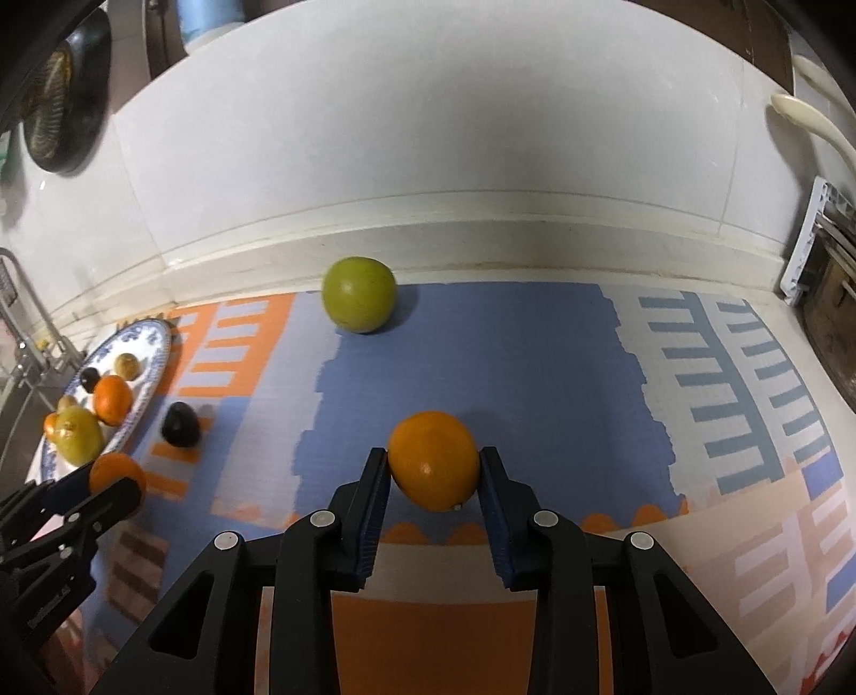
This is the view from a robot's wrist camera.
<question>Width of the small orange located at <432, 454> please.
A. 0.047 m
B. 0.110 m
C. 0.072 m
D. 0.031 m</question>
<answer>D</answer>
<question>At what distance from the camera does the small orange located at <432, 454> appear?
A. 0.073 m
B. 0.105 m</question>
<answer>B</answer>
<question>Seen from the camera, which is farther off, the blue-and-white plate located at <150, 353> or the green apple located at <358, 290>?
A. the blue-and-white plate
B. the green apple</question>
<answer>A</answer>
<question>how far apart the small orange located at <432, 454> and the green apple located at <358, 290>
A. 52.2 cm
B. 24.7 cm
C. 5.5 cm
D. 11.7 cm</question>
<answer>D</answer>
